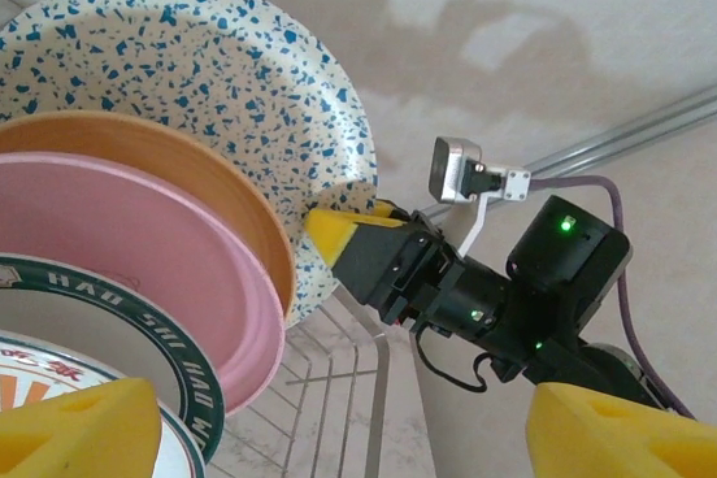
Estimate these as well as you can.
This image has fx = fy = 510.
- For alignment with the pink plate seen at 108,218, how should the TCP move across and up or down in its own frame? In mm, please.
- left by 114 mm, down by 34 mm
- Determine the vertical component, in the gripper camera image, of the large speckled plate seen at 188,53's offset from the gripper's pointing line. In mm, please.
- up by 27 mm
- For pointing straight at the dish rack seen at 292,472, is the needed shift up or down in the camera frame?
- down
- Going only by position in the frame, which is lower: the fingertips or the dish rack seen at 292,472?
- the dish rack seen at 292,472
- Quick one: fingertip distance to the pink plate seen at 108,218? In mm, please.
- about 189 mm
